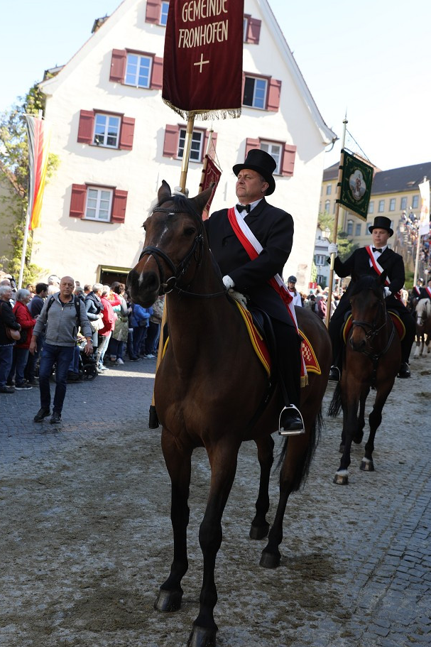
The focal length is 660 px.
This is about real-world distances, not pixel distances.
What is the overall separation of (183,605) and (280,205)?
88.5ft

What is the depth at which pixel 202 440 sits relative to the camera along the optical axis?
4.23 meters

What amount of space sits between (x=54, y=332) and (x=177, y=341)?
6483mm

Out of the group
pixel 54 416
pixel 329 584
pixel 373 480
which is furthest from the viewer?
pixel 54 416

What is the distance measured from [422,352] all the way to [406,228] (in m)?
38.2

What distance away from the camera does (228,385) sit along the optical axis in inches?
163

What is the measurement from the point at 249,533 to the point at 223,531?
0.23m

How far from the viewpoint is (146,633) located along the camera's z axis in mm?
3971

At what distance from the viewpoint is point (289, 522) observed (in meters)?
6.21

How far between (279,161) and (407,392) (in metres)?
17.1

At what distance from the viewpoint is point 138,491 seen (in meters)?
6.83

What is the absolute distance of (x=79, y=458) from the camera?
803 cm

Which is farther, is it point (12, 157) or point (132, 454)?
point (12, 157)

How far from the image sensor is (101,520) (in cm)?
590

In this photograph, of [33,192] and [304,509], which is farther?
[33,192]

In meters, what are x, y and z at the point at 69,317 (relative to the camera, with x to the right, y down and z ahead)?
(-2.28, -0.09, 10.29)

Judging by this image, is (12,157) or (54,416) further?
(12,157)

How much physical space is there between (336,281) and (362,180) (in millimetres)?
34204

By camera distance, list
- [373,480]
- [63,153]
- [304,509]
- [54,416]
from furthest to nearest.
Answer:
[63,153] → [54,416] → [373,480] → [304,509]

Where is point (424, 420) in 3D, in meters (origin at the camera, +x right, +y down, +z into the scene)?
(3.82, 1.76, 12.22)

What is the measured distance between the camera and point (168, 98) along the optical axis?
858cm

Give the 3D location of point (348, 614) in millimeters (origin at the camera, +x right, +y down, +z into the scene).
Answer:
(869, 1906, 4398)

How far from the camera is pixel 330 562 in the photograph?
17.4 ft
